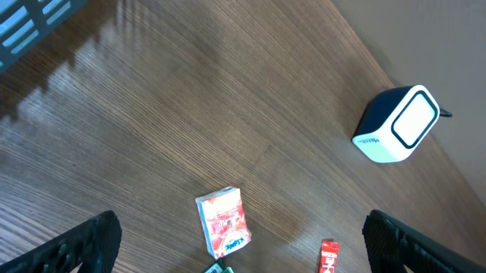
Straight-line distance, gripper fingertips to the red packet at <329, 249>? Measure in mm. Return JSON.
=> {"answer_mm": 377}
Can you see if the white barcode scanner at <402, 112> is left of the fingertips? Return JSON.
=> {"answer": false}
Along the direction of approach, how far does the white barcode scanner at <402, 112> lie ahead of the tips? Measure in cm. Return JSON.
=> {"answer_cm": 29.8}
